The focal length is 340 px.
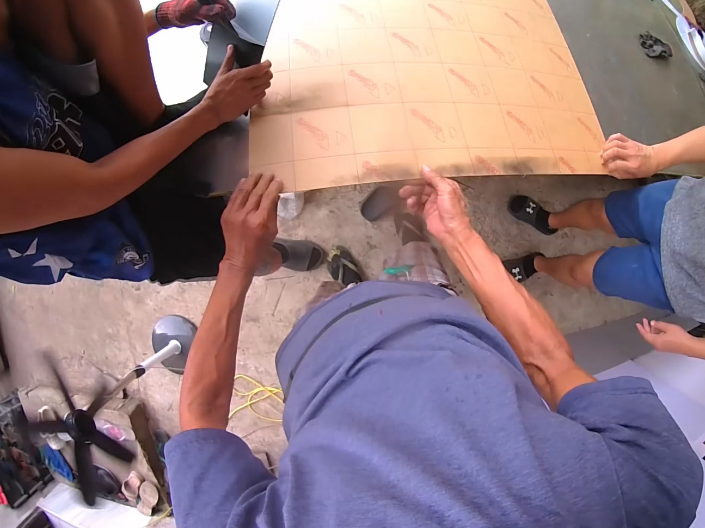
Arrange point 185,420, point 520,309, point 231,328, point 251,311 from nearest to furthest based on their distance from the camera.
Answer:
point 185,420
point 520,309
point 231,328
point 251,311

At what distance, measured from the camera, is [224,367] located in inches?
16.70

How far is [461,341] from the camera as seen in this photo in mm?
341

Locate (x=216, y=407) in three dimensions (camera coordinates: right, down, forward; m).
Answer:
(-0.183, 0.193, 0.394)

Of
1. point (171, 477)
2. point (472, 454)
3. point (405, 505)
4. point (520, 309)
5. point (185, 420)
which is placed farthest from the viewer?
point (520, 309)

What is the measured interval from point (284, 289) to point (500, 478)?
49.26 inches

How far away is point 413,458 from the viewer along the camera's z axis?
205 millimetres

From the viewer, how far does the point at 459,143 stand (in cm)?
53.4

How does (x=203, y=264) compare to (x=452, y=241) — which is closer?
(x=452, y=241)

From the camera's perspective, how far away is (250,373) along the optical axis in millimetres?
1350

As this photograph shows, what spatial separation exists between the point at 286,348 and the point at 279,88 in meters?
0.449

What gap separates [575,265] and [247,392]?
1.405 m

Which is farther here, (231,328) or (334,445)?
(231,328)

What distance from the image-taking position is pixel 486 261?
1.498 feet

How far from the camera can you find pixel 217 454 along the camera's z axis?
0.282 meters

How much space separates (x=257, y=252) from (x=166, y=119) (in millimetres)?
283

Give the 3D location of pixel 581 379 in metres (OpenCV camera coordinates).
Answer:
(0.237, 0.124, 0.275)

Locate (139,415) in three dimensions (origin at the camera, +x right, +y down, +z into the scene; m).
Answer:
(-1.040, 0.742, 1.262)

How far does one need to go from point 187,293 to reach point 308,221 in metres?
0.624

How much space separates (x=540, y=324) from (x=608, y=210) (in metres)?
0.696

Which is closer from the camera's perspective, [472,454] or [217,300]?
[472,454]

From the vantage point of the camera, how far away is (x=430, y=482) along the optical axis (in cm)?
17.8

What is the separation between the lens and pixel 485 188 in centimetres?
135.1
